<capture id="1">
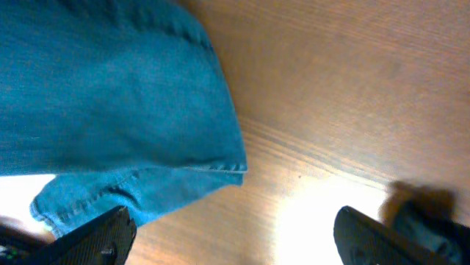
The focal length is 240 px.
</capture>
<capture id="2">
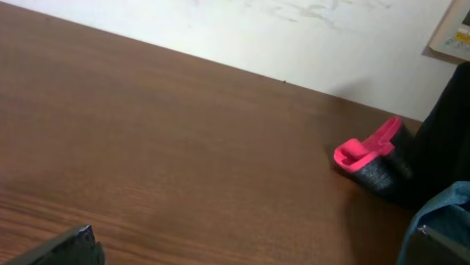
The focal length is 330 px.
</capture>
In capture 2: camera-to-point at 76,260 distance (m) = 0.087
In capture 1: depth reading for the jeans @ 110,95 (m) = 0.343
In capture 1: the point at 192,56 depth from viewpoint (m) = 0.326
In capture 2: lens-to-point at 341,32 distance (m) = 0.563
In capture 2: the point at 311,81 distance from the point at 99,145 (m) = 0.405
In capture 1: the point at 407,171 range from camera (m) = 0.322
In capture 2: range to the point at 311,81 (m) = 0.620
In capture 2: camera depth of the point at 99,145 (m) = 0.357
